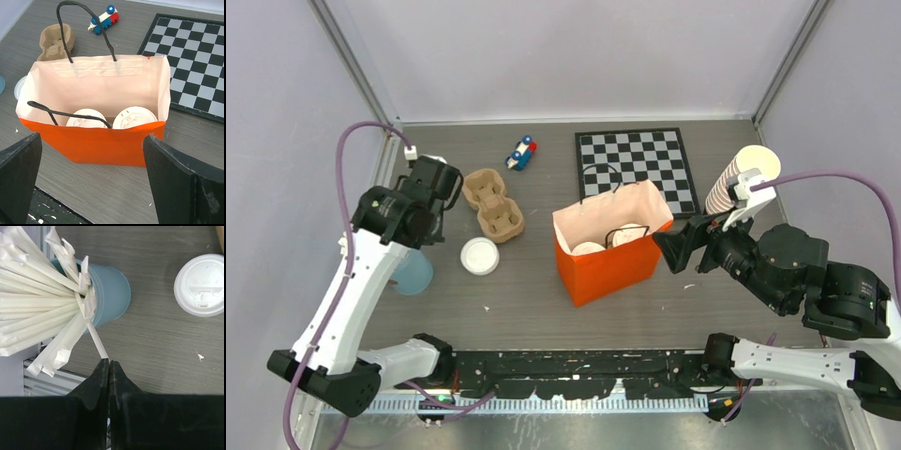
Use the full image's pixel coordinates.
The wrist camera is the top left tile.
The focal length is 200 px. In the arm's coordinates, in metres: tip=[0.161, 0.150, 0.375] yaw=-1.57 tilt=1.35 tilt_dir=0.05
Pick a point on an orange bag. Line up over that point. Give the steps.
Orange bag: pixel (96, 145)
Spot straight below the gripper: (129, 191)
Offset right in the picture ~ -0.036 m
Offset up in the picture ~ 0.055 m
Picture right, in the arm's axes = (cos(yaw), sin(yaw)) = (cos(-1.57), sin(-1.57)) = (0.001, -1.000)
Picture up, in the arm's axes = (-sin(yaw), cos(yaw)) = (1.000, 0.001)
Move = offset right * picture right + offset up * picture up = -0.036 * (0.001, -1.000) + 0.055 * (1.000, 0.001) = (0.055, 0.036) m
Goal = tip + move = (0.161, 0.150) + (0.055, 0.036) = (0.216, 0.186) m
Distance to move = sqrt(0.055**2 + 0.036**2) = 0.066 m
Lined up before moving (within 0.02 m)? 0.066 >= 0.02, so no
